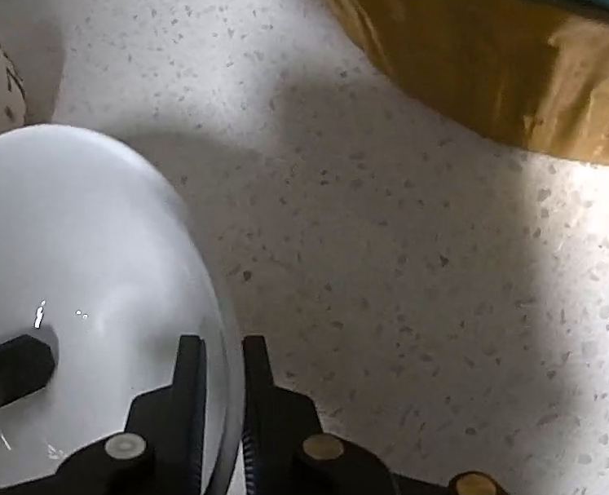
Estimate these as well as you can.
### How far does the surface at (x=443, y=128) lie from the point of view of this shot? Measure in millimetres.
The z-distance from the camera to the surface at (x=443, y=128) is 145 millimetres.

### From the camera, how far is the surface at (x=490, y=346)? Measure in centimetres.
Along the camera's viewing axis, the surface at (x=490, y=346) is 12.8 centimetres out.

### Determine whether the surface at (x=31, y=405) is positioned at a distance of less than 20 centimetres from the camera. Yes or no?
yes

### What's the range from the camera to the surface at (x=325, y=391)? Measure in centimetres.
Measured from the camera, the surface at (x=325, y=391) is 13.7 centimetres away.

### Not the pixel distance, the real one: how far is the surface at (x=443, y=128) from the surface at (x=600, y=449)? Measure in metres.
From the surface at (x=443, y=128) to the surface at (x=600, y=449) it is 0.104 metres.

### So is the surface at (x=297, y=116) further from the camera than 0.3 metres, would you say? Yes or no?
no

